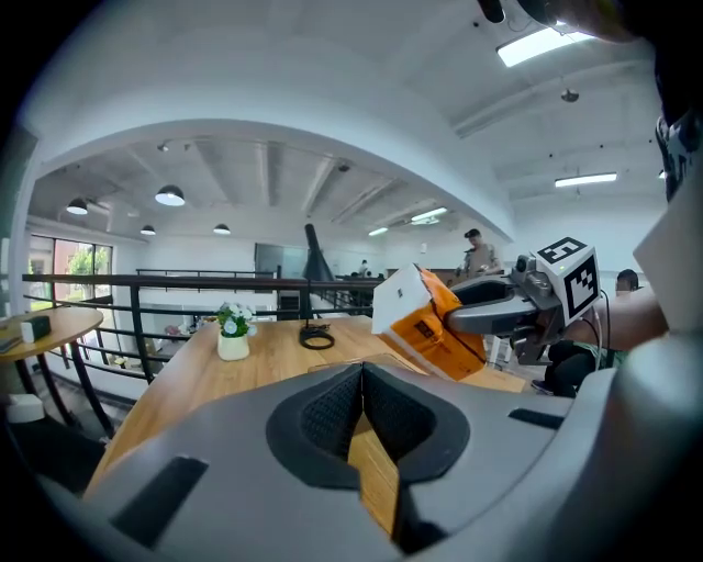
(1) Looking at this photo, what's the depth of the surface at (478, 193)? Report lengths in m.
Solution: The camera is 2.18 meters from the surface at (478, 193).
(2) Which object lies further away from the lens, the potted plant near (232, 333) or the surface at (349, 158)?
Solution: The surface at (349, 158) is the farther one.
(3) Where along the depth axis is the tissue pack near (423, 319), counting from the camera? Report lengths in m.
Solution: The tissue pack near (423, 319) sits about 0.16 meters away.
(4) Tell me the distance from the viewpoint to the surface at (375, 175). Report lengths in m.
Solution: About 3.64 meters from the camera.
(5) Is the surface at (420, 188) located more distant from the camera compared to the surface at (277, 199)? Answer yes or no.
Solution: no
